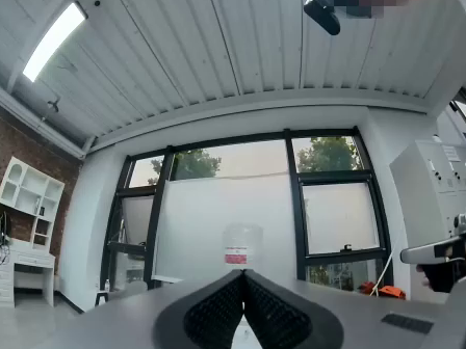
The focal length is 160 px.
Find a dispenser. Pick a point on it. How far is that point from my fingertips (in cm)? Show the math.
Where the fingertips would meet: pixel (249, 266), depth ≈ 11.0 cm
Dispenser: pixel (240, 243), depth ≈ 92.3 cm
Forward = object depth − fingertip depth = 92.3 − 11.0 = 81.3 cm
Right of the fingertips ≈ 0.4 cm
Down from the fingertips ≈ 24.2 cm
Distance = √(forward² + right² + down²) = √(81.3² + 0.4² + 24.2²) = 84.8 cm
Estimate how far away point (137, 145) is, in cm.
215.3
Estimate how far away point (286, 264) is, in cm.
137.9
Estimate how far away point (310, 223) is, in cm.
143.3
